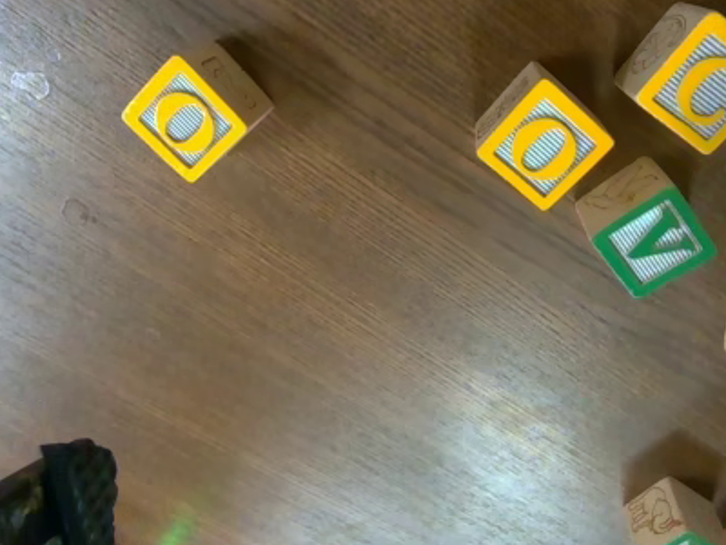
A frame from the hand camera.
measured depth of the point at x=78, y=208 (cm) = 24.6
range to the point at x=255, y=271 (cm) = 24.8
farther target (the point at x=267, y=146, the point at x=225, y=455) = point at x=225, y=455
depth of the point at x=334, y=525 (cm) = 31.9
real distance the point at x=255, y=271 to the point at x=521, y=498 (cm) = 17.1
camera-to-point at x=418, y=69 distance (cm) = 19.8
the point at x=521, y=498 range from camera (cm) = 28.8
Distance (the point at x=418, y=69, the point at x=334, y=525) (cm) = 24.0
